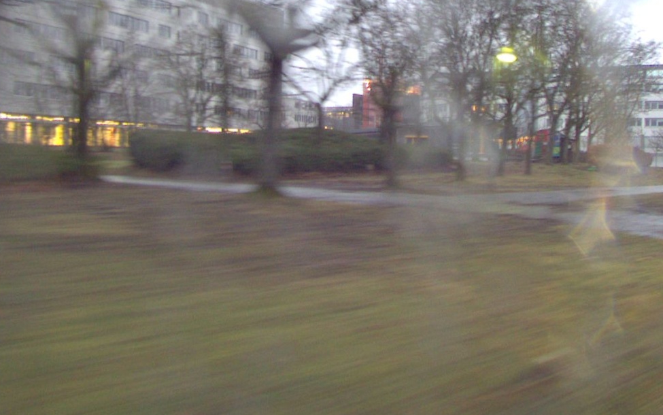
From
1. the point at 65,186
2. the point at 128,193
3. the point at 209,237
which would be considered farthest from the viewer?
the point at 65,186

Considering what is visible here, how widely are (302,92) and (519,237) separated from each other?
21885 millimetres

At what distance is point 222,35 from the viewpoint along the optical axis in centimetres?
2445

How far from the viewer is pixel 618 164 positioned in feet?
148

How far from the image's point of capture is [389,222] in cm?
1170

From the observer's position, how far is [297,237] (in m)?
9.23

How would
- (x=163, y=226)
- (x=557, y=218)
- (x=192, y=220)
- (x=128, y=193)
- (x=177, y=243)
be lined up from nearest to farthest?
1. (x=177, y=243)
2. (x=163, y=226)
3. (x=192, y=220)
4. (x=557, y=218)
5. (x=128, y=193)

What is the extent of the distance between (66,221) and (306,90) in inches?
841

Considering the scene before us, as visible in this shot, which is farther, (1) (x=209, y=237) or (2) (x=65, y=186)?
(2) (x=65, y=186)

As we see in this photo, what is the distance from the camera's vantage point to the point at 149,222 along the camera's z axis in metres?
10.5

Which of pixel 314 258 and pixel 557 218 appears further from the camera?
pixel 557 218

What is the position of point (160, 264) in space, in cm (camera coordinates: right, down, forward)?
(-182, 57, 719)

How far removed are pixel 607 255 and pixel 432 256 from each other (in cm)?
238

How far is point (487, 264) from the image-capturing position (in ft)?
25.5

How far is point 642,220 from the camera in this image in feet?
47.1

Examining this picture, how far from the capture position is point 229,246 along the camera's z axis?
27.4 ft

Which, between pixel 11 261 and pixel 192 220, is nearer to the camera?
pixel 11 261

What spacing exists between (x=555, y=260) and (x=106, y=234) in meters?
5.79

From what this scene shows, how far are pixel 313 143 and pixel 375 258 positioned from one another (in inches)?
952

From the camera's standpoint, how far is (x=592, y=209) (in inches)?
655

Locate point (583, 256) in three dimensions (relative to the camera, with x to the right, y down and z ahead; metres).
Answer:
(3.14, 0.58, 8.58)

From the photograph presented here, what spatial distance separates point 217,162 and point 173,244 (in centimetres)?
1571

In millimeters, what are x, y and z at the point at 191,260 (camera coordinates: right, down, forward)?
(-1530, 554, 7390)
